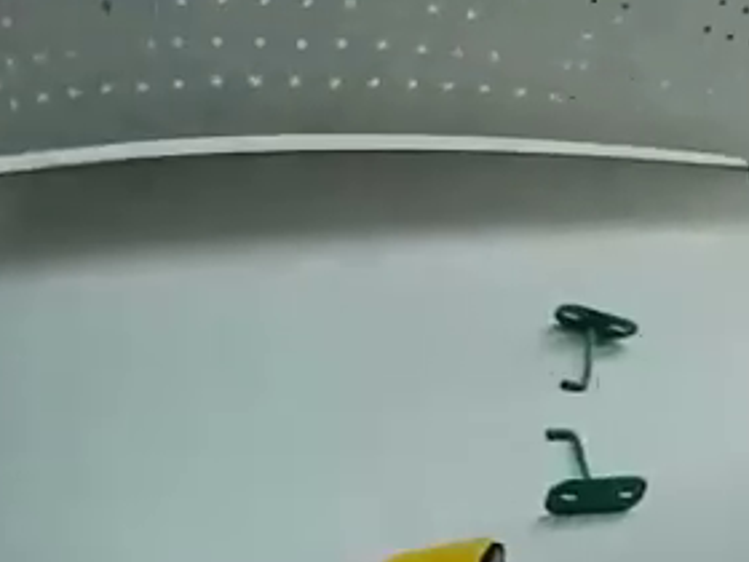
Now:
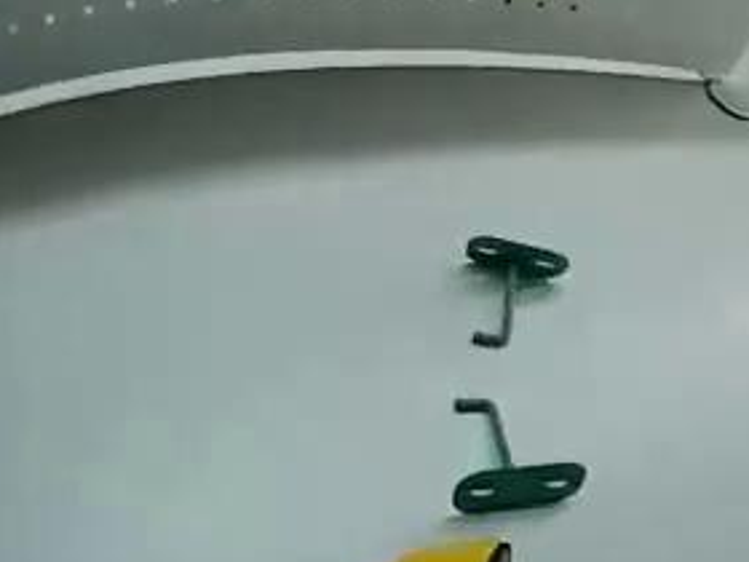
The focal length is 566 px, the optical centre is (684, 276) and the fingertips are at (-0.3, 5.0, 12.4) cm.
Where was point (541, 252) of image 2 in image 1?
[614, 319]
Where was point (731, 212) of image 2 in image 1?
out of view
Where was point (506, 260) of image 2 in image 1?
[587, 324]
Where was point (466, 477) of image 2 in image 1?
[556, 484]
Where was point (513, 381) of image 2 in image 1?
[593, 416]
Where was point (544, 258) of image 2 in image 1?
[616, 323]
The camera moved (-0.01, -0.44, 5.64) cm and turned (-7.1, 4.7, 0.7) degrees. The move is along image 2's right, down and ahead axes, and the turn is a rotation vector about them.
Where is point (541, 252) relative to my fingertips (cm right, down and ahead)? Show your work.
In image 1: (614, 319)
Lens distortion: too large to triangulate
Depth ≈ 22.9 cm
Right of the camera = (x - centre x) · depth / focal length = (541 - 684) · 22.9 / 566 = -5.8 cm
Down from the camera = (y - centre y) · depth / focal length = (252 - 276) · 22.9 / 566 = -1.0 cm
Offset = (right, down, depth) - fingertips = (-5.8, -1.0, 22.9) - (-0.3, 5.0, 12.4) = (-5.5, -6.0, 10.5) cm
Would the fingertips close on that exact spot? no
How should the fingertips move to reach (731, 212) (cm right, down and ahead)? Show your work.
In image 1: out of view, so can't triangulate
Depth ≈ 36.2 cm
Right of the camera = (x - centre x) · depth / focal length = (731 - 684) · 36.2 / 566 = 3.0 cm
Down from the camera = (y - centre y) · depth / focal length = (212 - 276) · 36.2 / 566 = -4.1 cm
Offset = (right, down, depth) - fingertips = (3.0, -4.1, 36.2) - (-0.3, 5.0, 12.4) = (3.3, -9.1, 23.8) cm
Would the fingertips close on that exact spot? no
